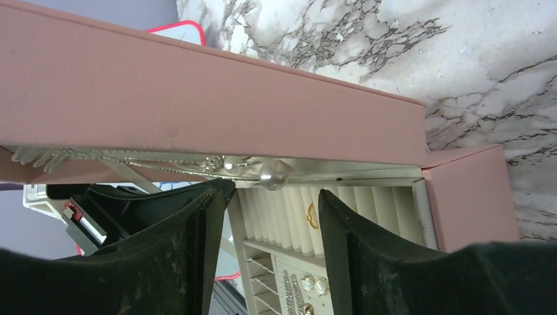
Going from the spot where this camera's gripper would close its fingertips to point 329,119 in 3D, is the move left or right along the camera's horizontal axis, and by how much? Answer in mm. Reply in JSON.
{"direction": "right", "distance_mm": 21}

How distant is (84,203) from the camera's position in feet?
0.729

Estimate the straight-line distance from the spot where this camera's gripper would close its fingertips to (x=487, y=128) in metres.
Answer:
0.134

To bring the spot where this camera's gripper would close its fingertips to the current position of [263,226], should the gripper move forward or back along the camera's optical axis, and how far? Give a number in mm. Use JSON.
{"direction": "forward", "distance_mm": 125}

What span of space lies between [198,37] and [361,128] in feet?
1.372

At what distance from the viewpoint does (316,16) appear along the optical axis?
0.267 meters

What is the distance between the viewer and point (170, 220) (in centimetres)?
10.0

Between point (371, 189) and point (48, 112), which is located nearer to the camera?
point (48, 112)

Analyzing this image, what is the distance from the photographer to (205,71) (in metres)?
0.073

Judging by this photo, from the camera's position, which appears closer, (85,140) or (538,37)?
(85,140)

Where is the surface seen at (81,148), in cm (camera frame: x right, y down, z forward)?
(-4.3, -0.2, 6.1)

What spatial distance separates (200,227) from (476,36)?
0.182 metres

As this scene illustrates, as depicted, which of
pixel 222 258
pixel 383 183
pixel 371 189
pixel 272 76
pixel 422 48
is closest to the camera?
pixel 272 76

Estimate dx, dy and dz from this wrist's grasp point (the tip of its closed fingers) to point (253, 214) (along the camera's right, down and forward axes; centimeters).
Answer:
(-2.2, 3.7, 13.7)

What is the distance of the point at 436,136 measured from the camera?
0.629 ft

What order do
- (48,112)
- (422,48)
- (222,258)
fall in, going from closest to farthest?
(48,112)
(422,48)
(222,258)

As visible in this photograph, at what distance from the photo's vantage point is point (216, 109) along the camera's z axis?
7.4cm

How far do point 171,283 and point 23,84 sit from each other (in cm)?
5.8

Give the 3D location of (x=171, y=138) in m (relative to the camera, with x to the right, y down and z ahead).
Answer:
(-0.026, -0.005, 0.069)

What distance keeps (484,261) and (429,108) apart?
18.5cm

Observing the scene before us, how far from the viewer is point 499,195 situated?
0.488ft

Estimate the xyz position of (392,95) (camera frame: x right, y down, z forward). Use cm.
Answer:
(4.2, -2.4, 10.6)

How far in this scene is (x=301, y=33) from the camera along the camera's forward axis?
28.9 centimetres

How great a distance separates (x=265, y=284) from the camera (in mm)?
286

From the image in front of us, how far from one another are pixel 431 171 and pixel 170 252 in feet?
0.329

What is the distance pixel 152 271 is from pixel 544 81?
192 millimetres

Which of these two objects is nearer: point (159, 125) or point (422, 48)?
point (159, 125)
